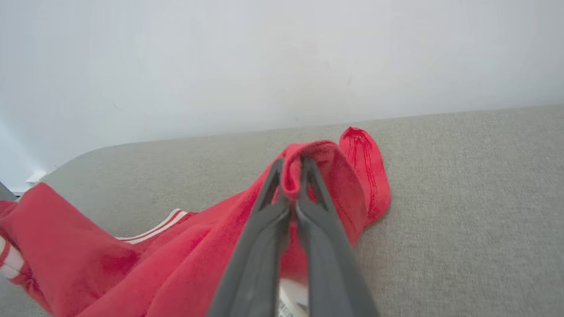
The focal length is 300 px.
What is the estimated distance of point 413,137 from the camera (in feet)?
1.058

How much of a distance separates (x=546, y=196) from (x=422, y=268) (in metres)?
0.118

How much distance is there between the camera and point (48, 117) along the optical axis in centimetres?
85.9

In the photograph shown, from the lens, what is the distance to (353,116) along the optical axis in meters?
0.542

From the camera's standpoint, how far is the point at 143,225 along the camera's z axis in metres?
0.337

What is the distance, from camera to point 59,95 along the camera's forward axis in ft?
2.588

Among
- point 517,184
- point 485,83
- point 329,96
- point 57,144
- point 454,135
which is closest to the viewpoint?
point 517,184

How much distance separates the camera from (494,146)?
269 mm

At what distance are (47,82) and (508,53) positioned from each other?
1.007 m

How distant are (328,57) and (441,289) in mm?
411

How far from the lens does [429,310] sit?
172 millimetres

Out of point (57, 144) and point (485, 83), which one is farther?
point (57, 144)

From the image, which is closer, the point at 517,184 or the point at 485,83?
the point at 517,184

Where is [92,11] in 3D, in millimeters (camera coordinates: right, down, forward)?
(-383, -299, 610)

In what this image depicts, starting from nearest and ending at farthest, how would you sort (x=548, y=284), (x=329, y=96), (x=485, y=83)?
(x=548, y=284) < (x=485, y=83) < (x=329, y=96)

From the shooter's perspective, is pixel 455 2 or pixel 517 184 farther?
pixel 455 2

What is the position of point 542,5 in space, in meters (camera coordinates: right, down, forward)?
(0.351, -0.207, 0.356)

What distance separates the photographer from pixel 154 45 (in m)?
0.606

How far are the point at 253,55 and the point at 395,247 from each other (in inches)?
17.33

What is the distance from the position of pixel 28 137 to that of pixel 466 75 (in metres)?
1.206

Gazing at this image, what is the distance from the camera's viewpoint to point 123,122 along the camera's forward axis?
76.5cm

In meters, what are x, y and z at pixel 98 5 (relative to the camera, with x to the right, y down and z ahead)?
(-0.365, -0.306, 0.598)

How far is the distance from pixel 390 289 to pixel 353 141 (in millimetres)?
173
